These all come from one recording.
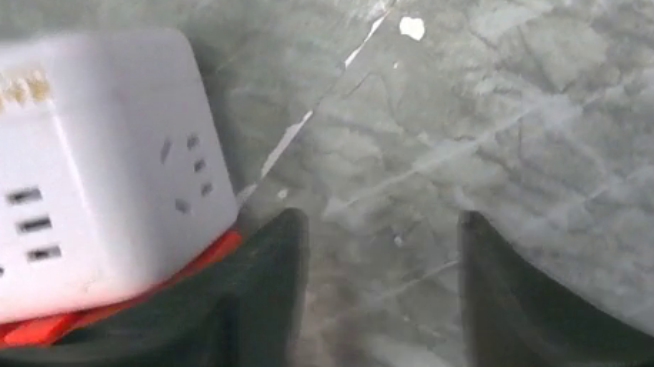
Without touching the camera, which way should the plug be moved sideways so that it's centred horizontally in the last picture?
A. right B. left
A. right
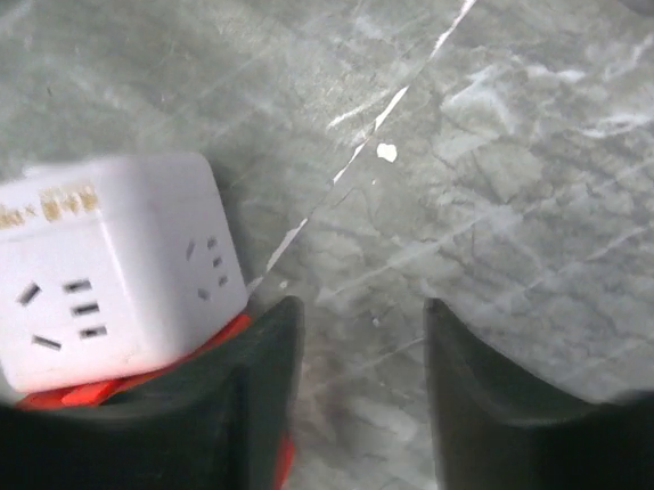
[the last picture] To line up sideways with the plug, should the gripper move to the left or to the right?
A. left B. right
A. left
